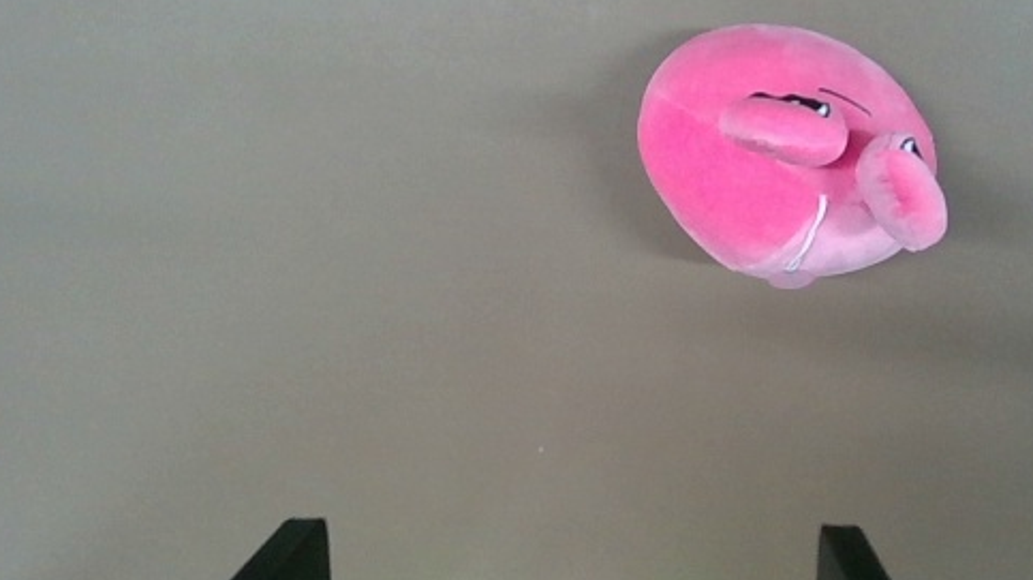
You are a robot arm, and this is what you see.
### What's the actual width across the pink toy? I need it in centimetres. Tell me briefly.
Around 16.1 centimetres, I'd say.

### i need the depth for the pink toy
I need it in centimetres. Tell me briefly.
Estimated at 41.2 centimetres.

